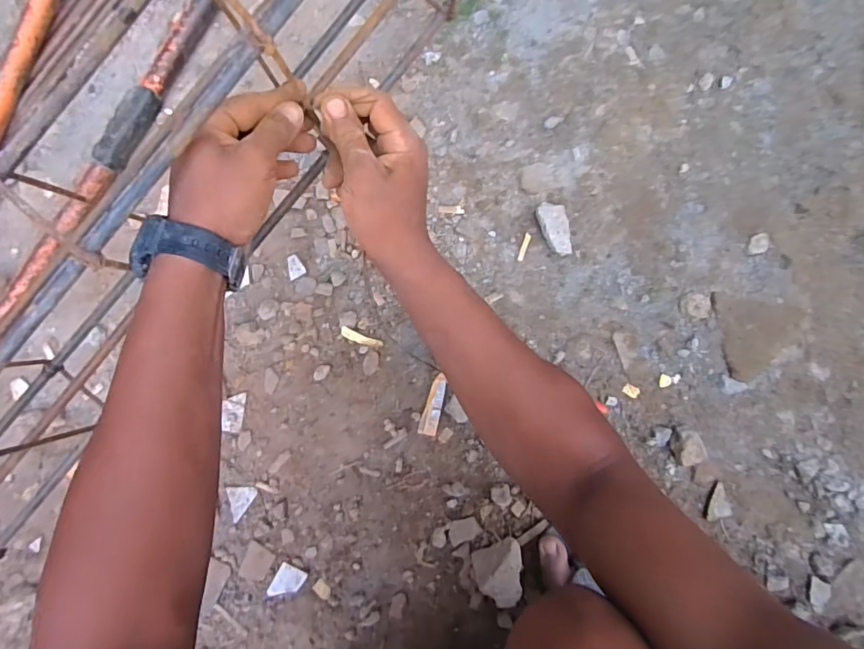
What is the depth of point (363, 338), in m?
0.67
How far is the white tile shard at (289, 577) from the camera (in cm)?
64.7
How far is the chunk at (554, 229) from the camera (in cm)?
65.5
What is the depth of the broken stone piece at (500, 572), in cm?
60.5
